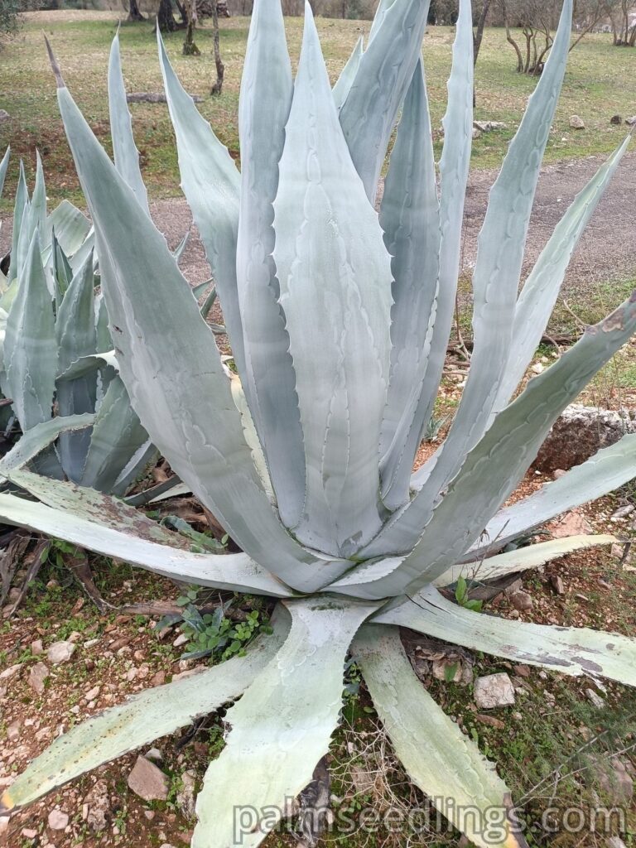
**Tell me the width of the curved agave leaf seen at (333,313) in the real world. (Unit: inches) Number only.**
8.5

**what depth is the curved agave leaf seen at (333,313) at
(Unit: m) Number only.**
2.041

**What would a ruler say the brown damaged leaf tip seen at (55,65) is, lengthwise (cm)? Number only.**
10.7

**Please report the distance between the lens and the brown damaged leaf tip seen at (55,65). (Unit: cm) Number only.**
181.5

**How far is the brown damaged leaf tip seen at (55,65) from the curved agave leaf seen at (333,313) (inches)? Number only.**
28.3

